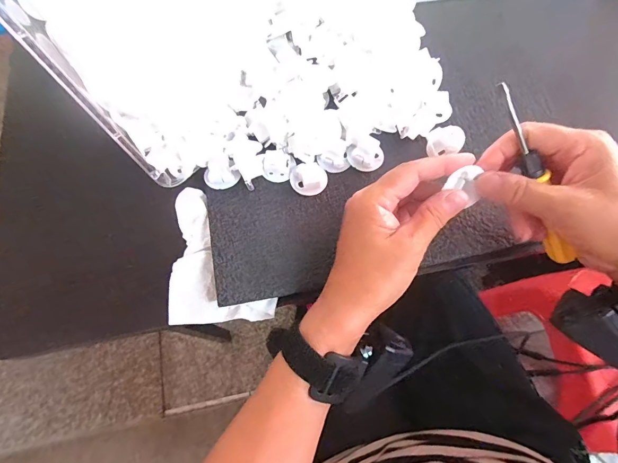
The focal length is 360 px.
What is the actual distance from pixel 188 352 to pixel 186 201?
815 millimetres

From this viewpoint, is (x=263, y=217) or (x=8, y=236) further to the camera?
(x=8, y=236)

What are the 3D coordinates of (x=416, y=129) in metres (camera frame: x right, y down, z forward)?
(0.098, -0.093, 0.326)

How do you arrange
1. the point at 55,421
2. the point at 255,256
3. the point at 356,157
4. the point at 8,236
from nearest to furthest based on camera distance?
the point at 255,256 < the point at 356,157 < the point at 8,236 < the point at 55,421

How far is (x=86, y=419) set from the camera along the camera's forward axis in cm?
95.5

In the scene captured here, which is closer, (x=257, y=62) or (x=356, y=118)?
(x=356, y=118)

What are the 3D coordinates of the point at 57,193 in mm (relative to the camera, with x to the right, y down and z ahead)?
(-295, -45, 420)

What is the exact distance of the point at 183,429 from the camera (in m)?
0.99

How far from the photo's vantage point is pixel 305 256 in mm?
298

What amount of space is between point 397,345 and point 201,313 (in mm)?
158

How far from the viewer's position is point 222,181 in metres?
0.32

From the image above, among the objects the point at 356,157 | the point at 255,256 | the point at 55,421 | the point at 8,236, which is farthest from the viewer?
the point at 55,421

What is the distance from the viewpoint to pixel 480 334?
1.375 feet

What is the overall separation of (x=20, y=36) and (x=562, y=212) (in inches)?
13.07

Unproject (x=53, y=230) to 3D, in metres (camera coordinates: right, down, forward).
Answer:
(-0.289, -0.001, 0.406)

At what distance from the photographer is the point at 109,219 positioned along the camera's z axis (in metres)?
0.47

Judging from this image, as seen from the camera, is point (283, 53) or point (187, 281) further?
point (283, 53)

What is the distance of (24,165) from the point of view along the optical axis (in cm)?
39.4

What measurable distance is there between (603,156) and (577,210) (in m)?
0.04

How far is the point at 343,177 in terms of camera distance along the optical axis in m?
0.33

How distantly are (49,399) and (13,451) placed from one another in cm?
13.3

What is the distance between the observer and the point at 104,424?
969mm

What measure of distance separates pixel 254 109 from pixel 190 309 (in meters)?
0.19
